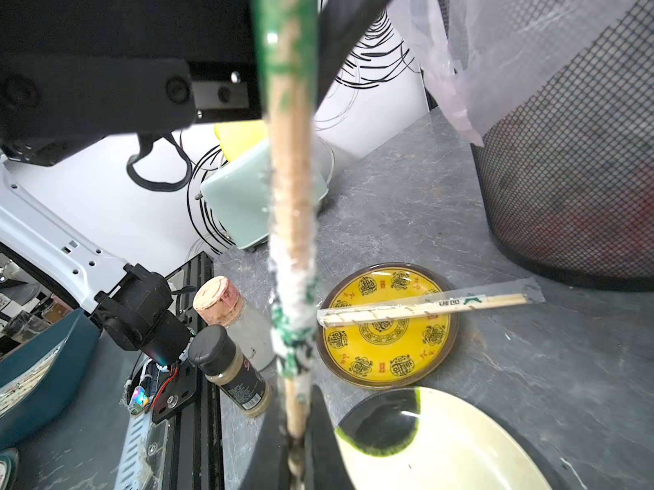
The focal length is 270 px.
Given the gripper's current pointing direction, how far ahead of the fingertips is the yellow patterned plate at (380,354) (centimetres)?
14.1 centimetres
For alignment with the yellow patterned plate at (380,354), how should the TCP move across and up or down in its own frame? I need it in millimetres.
right by 85 millimetres / down by 130 millimetres
